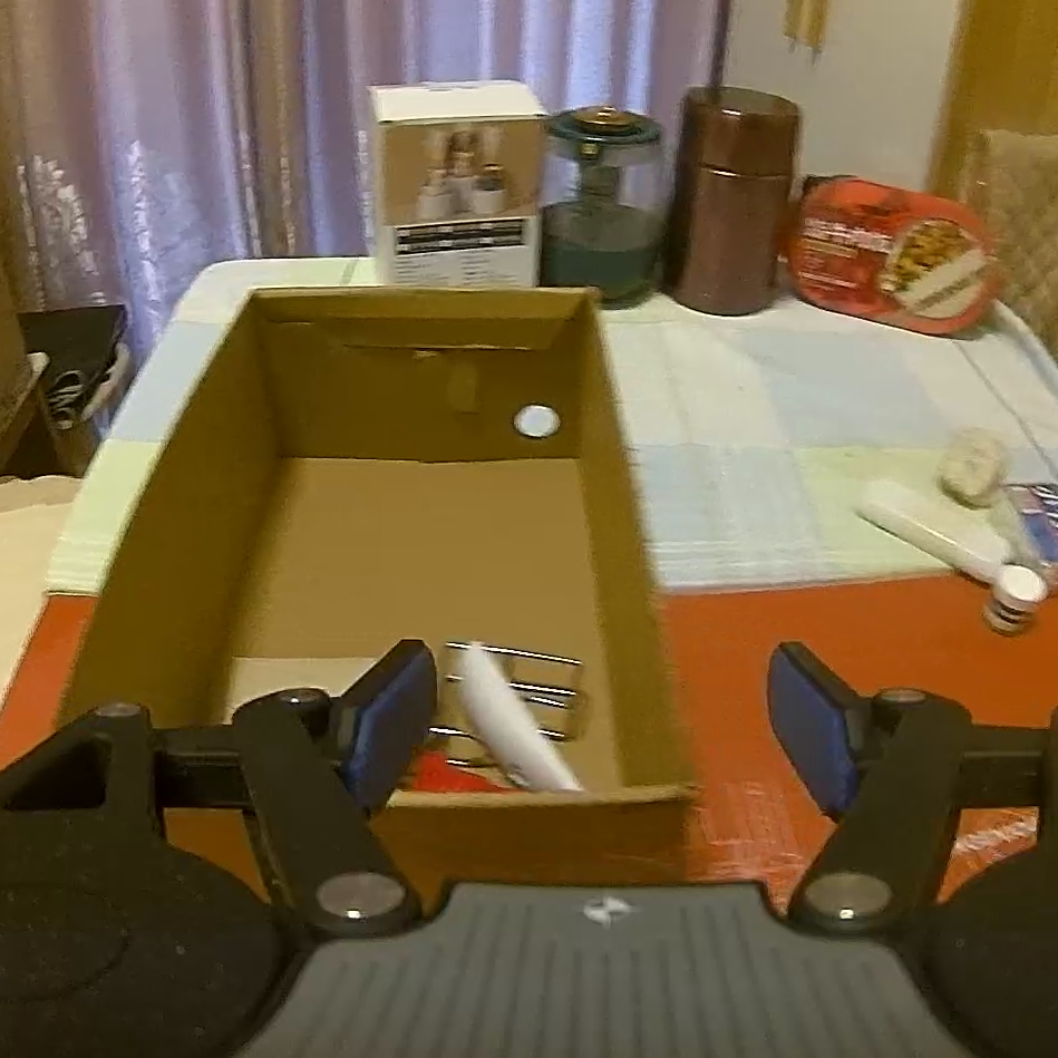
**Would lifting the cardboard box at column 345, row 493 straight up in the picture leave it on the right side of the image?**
No.

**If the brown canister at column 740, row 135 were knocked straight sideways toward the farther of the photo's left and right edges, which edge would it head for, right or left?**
Left.

